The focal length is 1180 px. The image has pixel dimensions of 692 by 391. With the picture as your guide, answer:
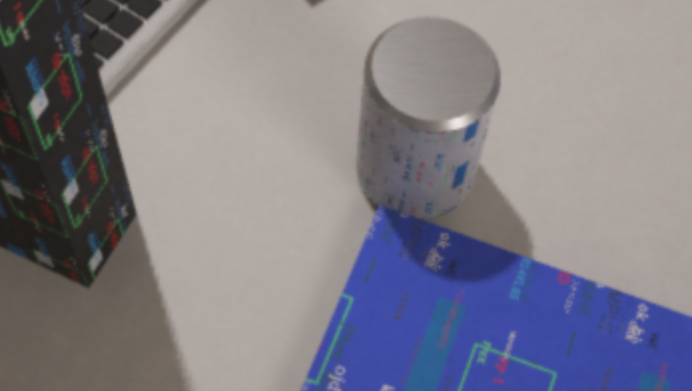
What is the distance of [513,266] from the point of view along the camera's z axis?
0.68 meters

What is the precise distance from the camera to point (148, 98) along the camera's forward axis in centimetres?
74.4

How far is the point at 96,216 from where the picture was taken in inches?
25.48

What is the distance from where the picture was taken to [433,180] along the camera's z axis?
0.67m

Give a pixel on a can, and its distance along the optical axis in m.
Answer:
[425,114], 0.617 m

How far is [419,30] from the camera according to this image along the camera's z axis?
642 mm

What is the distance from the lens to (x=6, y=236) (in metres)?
0.67
